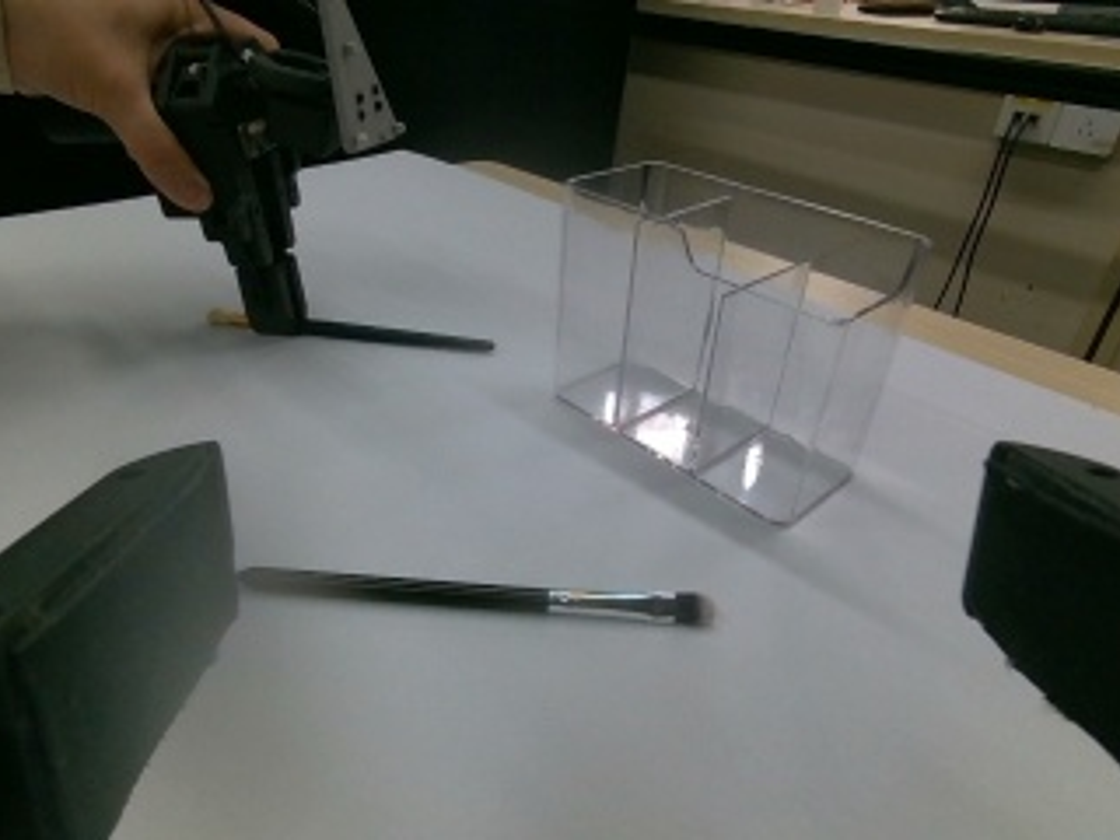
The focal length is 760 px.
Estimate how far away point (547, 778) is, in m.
0.196
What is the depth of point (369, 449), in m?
0.318
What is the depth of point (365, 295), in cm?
44.5
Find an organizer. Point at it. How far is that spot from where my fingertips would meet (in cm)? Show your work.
Where the fingertips would meet: at (587, 462), depth ≈ 11.2 cm
Organizer: at (733, 288), depth ≈ 25.8 cm
Forward = object depth - fingertip depth = 25.8 - 11.2 = 14.6 cm
Right of the fingertips ≈ 6.1 cm
Down from the fingertips ≈ -5.0 cm
Distance = √(forward² + right² + down²) = √(14.6² + 6.1² + (-5.0)²) = 16.6 cm
